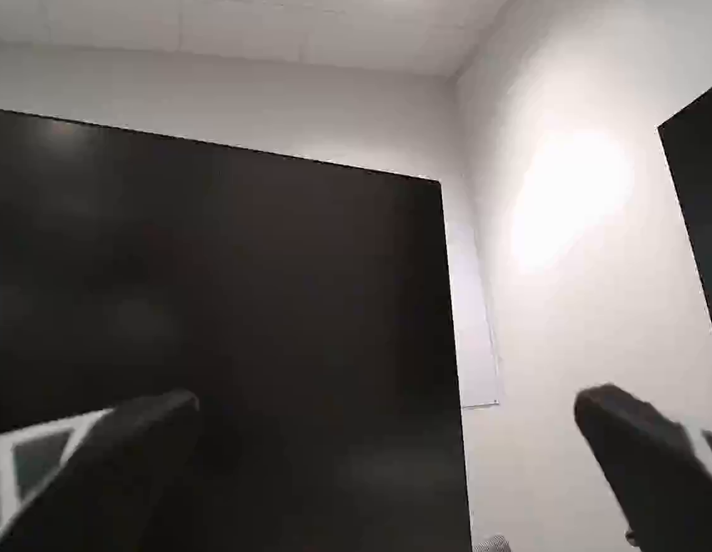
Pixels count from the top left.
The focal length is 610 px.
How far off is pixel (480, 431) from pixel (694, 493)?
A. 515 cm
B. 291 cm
B
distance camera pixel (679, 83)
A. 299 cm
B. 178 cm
B
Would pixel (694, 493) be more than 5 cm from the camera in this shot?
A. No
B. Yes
B
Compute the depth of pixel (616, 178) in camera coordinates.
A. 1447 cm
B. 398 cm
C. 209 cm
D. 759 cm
C
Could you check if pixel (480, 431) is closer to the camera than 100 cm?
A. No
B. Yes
A
